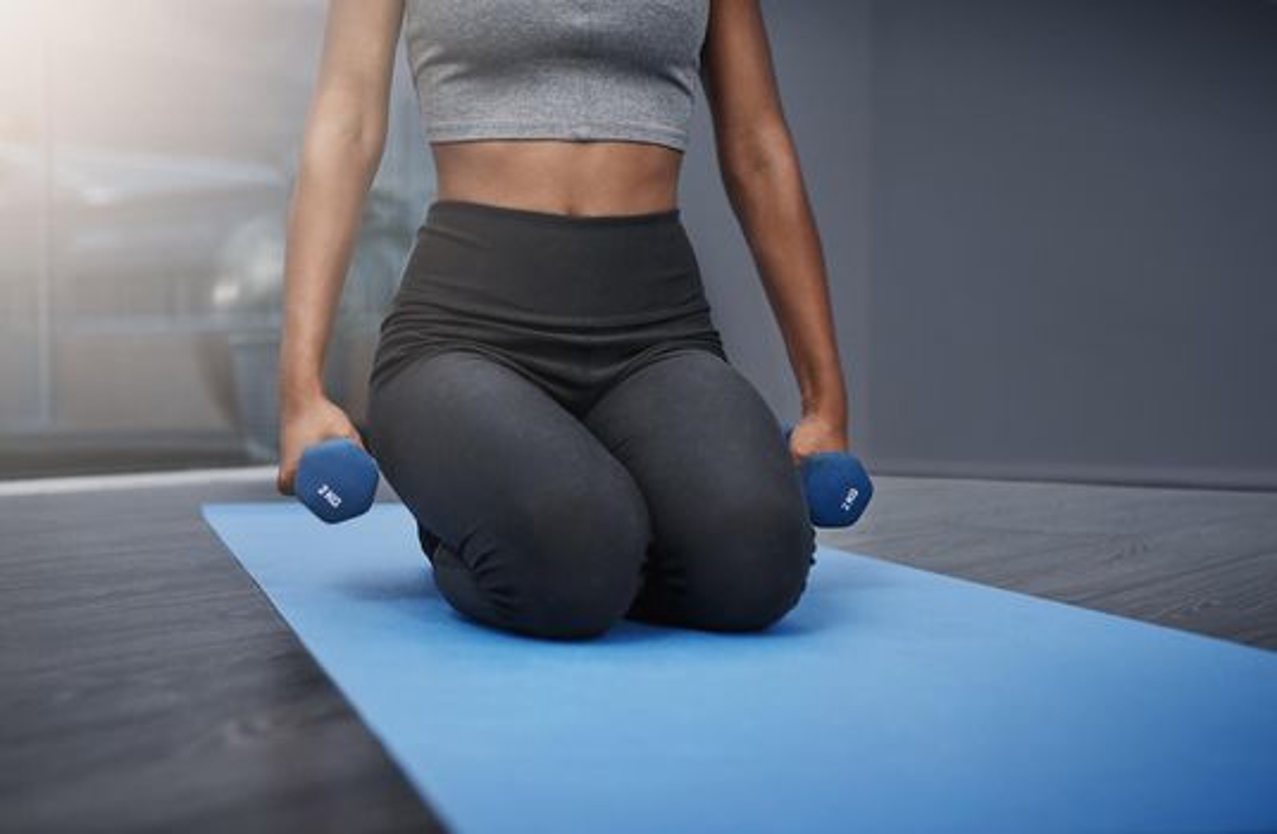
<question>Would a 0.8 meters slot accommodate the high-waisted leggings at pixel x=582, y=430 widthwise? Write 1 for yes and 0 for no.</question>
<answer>1</answer>
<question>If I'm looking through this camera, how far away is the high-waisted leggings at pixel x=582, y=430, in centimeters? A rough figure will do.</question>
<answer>The high-waisted leggings at pixel x=582, y=430 sits about 171 centimeters away.</answer>
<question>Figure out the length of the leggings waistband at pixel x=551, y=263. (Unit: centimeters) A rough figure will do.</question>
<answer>Looks like 28 centimeters.</answer>
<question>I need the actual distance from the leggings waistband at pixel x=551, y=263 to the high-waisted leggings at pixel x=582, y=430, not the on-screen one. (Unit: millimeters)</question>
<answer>Roughly 173 millimeters in a straight line.</answer>
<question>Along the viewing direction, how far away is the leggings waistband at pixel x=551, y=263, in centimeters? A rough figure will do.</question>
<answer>Around 177 centimeters.</answer>
